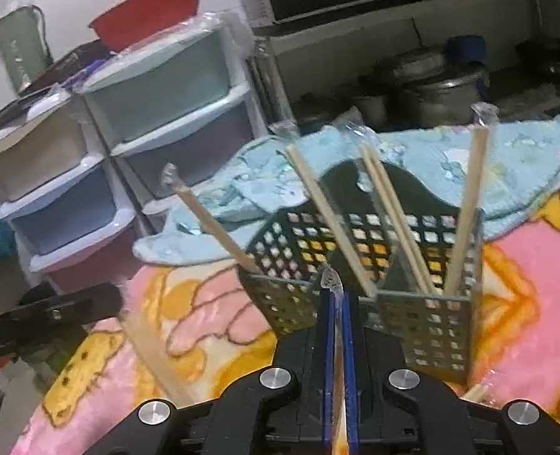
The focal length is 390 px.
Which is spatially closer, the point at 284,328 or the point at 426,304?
the point at 426,304

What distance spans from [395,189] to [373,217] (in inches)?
1.29

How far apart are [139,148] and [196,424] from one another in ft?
2.551

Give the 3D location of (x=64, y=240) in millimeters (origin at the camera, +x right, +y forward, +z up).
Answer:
(-554, 877, -40)

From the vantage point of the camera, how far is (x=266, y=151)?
72.9 cm

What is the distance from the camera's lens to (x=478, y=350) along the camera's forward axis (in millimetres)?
275

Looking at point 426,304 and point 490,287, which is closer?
point 426,304

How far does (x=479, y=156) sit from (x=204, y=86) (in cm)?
65.7

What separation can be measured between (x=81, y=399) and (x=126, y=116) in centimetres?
57.8

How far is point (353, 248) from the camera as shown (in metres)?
0.300

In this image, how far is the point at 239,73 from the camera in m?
0.791

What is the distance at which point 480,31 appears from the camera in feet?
3.632

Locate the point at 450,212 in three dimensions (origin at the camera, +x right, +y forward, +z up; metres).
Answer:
(0.119, 0.252, 0.010)

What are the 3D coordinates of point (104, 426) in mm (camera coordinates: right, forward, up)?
(-194, 342, -211)

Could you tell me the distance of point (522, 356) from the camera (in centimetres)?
25.1

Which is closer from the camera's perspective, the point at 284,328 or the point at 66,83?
the point at 284,328

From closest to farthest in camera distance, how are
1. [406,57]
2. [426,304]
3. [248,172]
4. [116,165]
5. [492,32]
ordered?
[426,304] → [248,172] → [116,165] → [406,57] → [492,32]

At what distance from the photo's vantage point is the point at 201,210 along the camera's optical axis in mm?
259

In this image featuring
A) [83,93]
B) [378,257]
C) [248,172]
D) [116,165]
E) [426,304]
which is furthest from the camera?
[116,165]

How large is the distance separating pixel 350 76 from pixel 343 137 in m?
0.619

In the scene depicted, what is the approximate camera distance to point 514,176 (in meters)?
0.400

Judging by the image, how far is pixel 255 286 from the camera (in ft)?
0.975

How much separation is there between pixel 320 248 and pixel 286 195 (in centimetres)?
22.8
